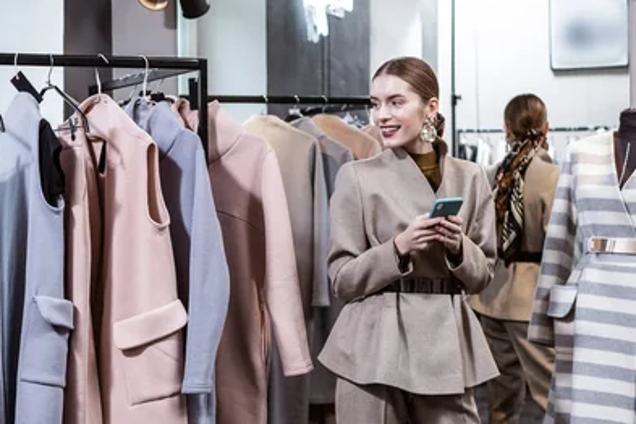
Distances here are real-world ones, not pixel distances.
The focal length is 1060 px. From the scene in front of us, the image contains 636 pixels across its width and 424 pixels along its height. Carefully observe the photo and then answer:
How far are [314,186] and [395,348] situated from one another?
3.05 feet

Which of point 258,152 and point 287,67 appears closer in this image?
point 258,152

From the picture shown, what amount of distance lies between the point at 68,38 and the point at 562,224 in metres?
1.84

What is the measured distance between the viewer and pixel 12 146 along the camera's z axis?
2.37 meters

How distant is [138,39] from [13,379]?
5.84 ft

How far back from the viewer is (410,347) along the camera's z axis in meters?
2.57

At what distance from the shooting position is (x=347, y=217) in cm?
267

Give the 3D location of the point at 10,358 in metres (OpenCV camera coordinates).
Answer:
(-0.69, 0.33, 2.35)

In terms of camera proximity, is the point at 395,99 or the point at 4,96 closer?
the point at 395,99

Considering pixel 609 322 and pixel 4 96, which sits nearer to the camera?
pixel 609 322

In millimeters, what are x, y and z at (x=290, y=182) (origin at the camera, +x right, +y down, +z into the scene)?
(-88, -95, 3368)

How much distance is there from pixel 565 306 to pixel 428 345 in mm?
525

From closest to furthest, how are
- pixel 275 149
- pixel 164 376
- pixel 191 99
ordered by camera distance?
pixel 164 376 < pixel 191 99 < pixel 275 149

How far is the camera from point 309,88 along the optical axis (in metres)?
3.53

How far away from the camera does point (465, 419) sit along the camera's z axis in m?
2.60

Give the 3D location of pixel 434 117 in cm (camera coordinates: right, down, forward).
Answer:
(30, -24, 272)

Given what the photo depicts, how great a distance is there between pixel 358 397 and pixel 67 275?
78 centimetres

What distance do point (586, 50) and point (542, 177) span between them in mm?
401

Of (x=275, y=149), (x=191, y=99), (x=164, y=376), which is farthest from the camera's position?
(x=275, y=149)

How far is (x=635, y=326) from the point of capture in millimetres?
2798

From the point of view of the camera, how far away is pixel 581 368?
2.86 m

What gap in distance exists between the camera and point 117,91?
3.73 m

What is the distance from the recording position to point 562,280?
9.92ft
